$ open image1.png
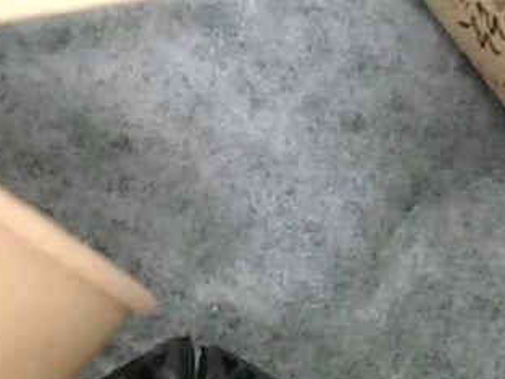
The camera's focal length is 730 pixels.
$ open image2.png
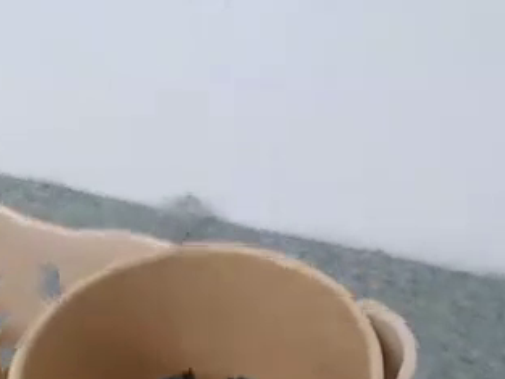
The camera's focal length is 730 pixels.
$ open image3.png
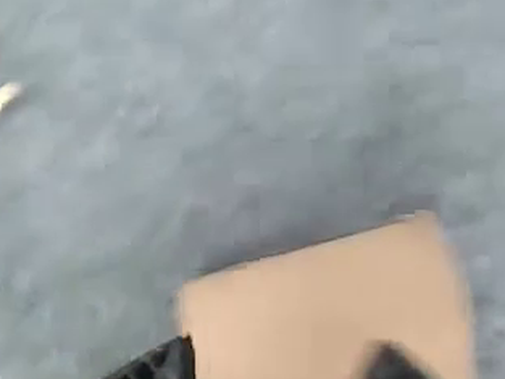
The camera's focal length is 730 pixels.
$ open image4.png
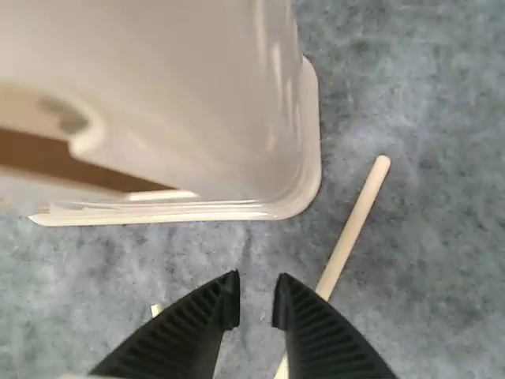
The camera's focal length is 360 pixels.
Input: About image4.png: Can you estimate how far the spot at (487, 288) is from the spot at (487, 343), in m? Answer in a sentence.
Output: The spot at (487, 343) and the spot at (487, 288) sit about 0.021 m from each other.
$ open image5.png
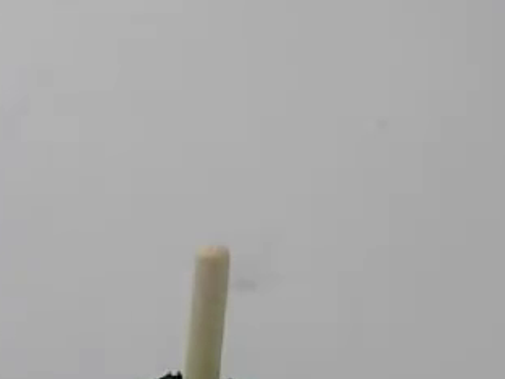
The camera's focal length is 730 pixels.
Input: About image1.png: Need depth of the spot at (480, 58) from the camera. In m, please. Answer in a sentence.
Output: From the lens, the spot at (480, 58) is about 0.148 m away.
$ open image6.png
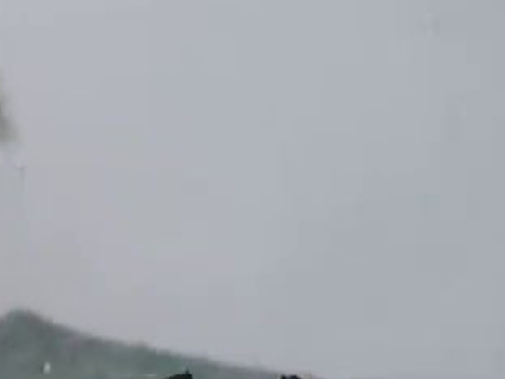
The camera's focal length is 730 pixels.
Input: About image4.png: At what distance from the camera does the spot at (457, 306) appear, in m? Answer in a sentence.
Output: Looking through the camera, the spot at (457, 306) is about 0.133 m away.
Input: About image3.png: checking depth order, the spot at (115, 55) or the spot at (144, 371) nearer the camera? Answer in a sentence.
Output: Between the spot at (115, 55) and the spot at (144, 371), the one more in the foreground is the spot at (144, 371).
